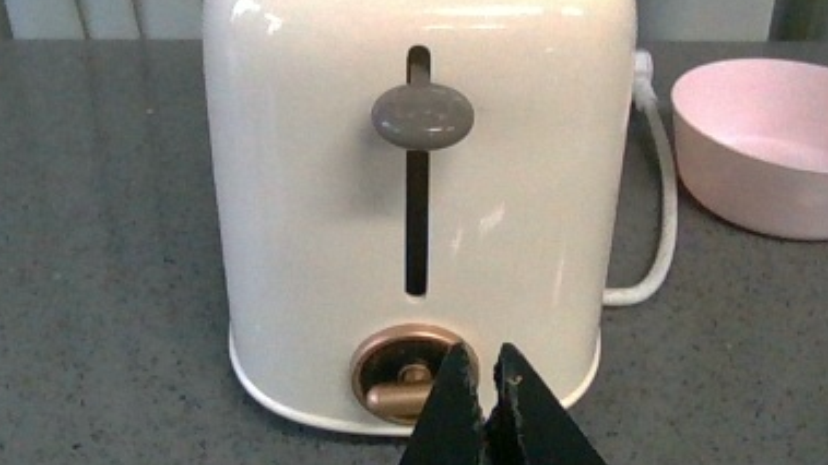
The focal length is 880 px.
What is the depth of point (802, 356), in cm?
33.4
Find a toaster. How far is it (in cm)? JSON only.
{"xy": [418, 90], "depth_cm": 20.5}
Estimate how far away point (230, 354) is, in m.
0.303
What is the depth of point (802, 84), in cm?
46.2
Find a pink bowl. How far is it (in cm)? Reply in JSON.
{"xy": [783, 182], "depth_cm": 37.6}
